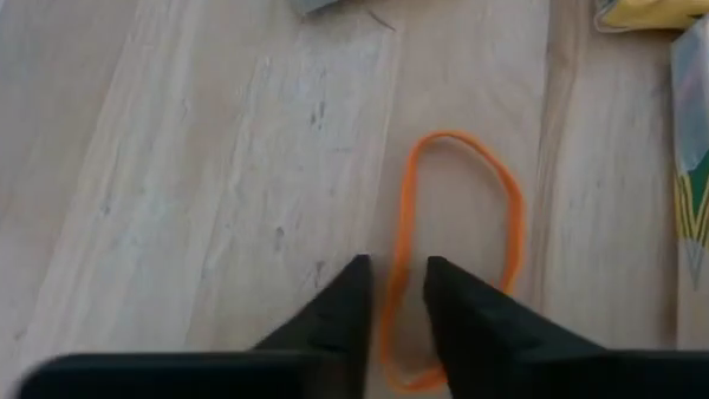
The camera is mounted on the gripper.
How far is the wooden table at (186,188) away from the point at (106,331)? (in centimetres)
3.6cm

How far does the camera sit from the wooden table at (186,188)? (in centimetres)
9.5cm

Under 4cm from the camera, the point at (307,154)? Yes or no?
no

Looking at this photo, what's the depth of the point at (106,331)? (in centimetres)
8.5cm

Tell me the distance from the viewpoint to the point at (266,295). (in centimetres)
8.3cm

Give the depth of the point at (279,253) relative to the camera. (in centimetres)
8.4cm

Along the viewing direction, how far away is the point at (661,318)? (in centimetres)
7.9cm

